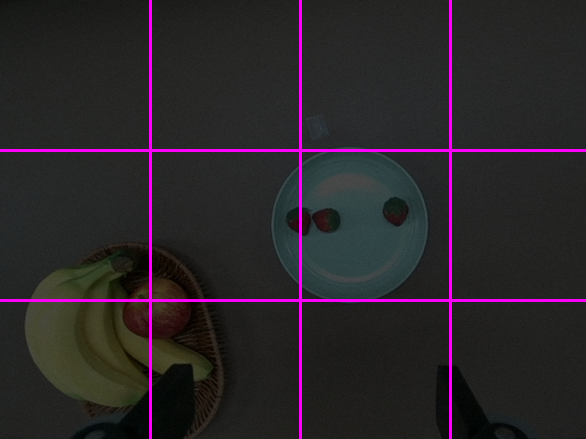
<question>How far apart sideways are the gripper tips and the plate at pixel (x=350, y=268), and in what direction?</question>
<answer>0.8 in to the right</answer>
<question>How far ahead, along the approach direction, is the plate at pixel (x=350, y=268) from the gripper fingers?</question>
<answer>14.7 in</answer>
